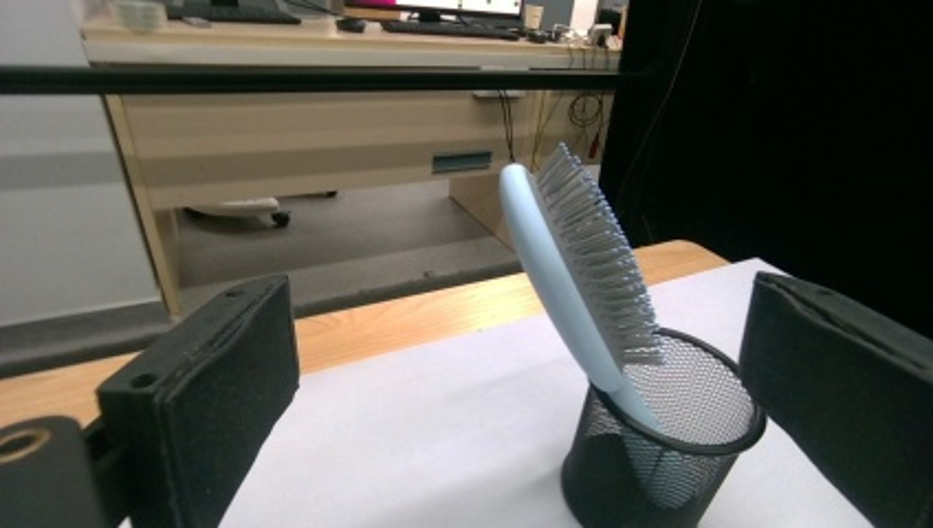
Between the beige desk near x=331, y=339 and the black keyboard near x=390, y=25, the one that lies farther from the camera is the black keyboard.
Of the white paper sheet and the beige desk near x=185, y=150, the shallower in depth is the white paper sheet.
